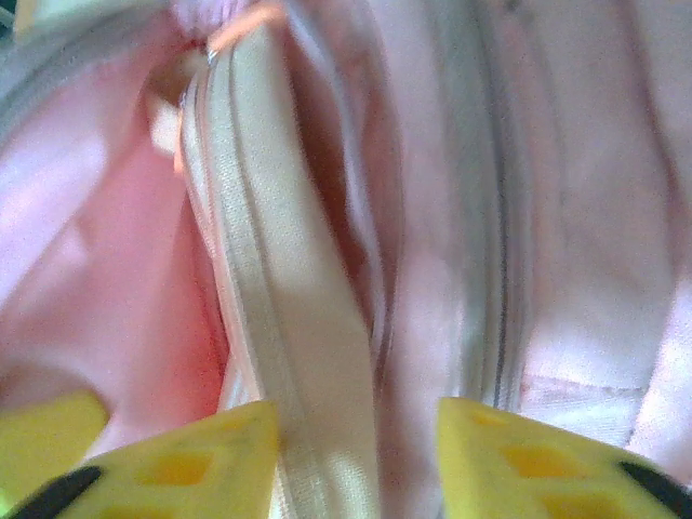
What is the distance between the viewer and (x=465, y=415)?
0.260ft

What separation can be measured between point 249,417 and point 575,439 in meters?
0.057

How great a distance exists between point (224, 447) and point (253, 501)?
0.012m

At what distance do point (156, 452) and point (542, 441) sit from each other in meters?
0.064

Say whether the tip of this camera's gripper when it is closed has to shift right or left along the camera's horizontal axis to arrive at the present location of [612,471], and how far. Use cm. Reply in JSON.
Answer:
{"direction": "right", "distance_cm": 3.6}

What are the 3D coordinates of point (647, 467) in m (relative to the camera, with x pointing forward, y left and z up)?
(0.062, -0.044, -0.030)

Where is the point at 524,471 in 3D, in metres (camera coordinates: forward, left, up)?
(0.070, -0.029, -0.034)

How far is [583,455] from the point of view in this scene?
6.5cm

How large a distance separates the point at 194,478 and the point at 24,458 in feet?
0.314

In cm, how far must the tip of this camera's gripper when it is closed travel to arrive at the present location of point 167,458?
3.9

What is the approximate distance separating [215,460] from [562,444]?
0.056 metres

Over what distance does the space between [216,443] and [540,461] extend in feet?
0.177

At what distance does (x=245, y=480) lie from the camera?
0.226ft

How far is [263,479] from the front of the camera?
0.080 m

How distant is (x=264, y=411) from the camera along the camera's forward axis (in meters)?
0.084

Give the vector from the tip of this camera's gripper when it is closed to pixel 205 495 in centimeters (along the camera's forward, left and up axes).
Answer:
(-3.6, 2.1, 0.3)

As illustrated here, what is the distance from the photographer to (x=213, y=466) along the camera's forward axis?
6.5 centimetres

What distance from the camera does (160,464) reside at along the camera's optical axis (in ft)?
0.227

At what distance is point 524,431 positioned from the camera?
0.072 meters

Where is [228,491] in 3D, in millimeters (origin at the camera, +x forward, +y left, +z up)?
(61, 17, -33)

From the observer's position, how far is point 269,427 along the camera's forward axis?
0.085 metres
